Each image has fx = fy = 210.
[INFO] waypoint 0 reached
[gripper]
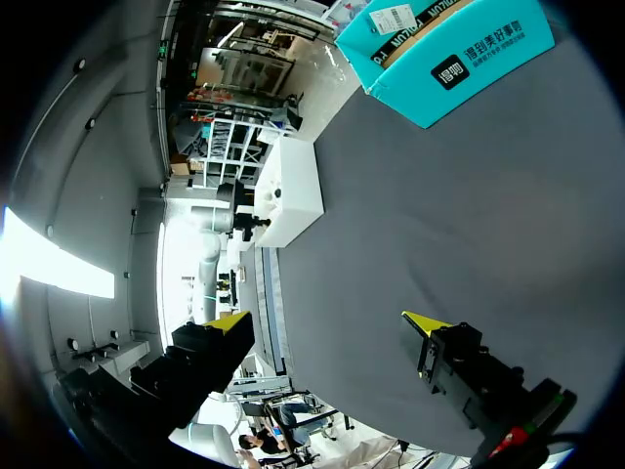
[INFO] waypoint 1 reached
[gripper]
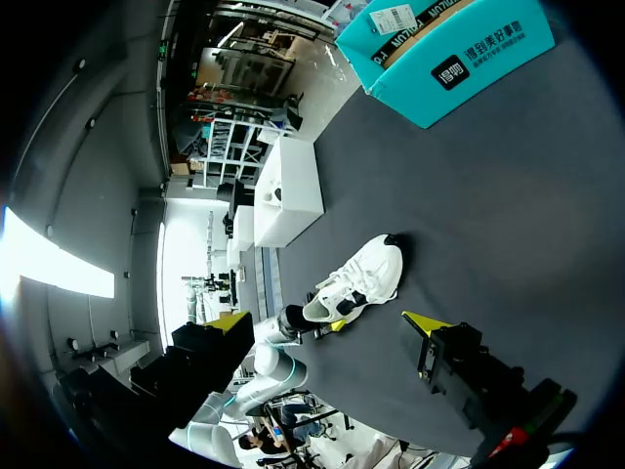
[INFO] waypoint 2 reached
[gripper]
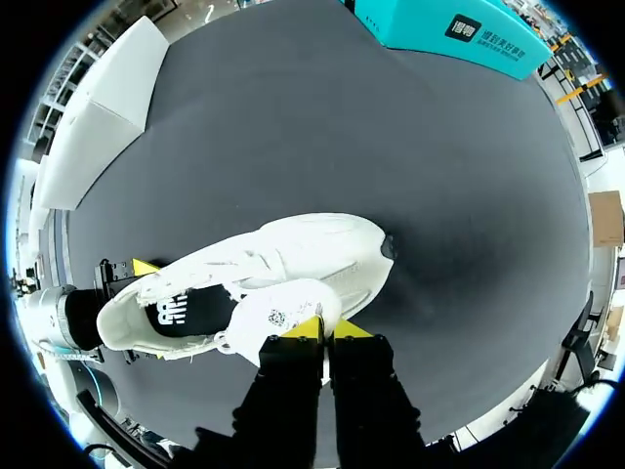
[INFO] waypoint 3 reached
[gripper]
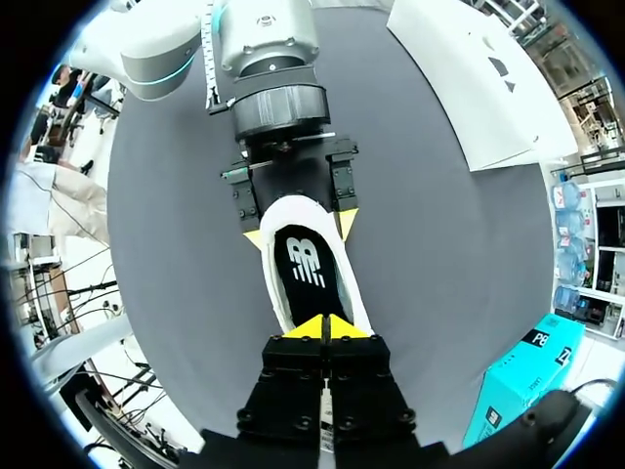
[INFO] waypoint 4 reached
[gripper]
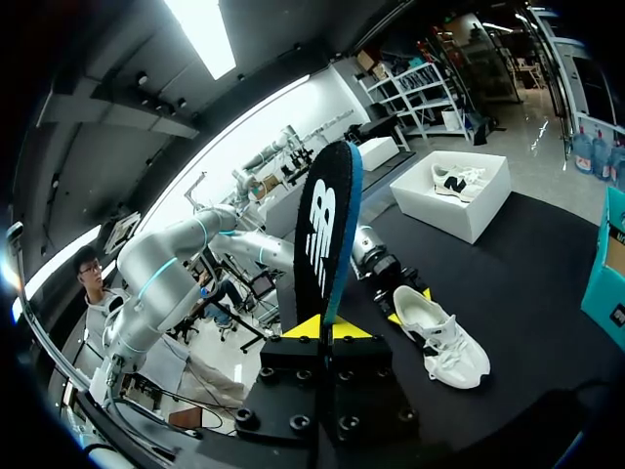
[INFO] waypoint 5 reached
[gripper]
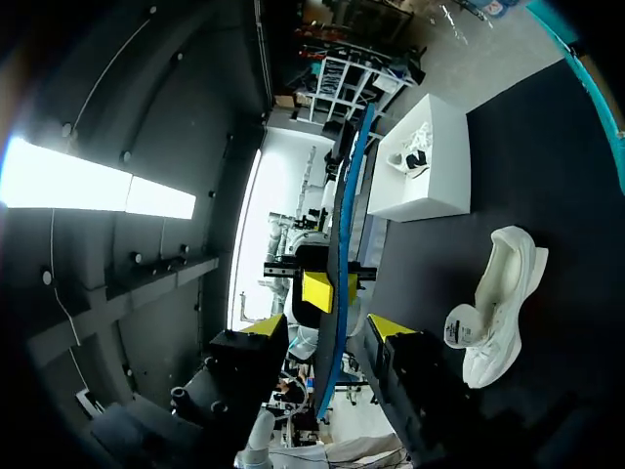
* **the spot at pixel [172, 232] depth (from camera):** 2.87 m.
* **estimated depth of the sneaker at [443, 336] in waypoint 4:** 0.31 m.
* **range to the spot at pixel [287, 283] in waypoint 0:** 0.90 m.
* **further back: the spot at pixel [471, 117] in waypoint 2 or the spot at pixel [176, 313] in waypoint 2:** The spot at pixel [471, 117] in waypoint 2.
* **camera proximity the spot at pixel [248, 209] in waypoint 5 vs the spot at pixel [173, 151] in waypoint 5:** The spot at pixel [173, 151] in waypoint 5.
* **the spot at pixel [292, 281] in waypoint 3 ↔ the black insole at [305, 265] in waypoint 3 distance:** 0.02 m.
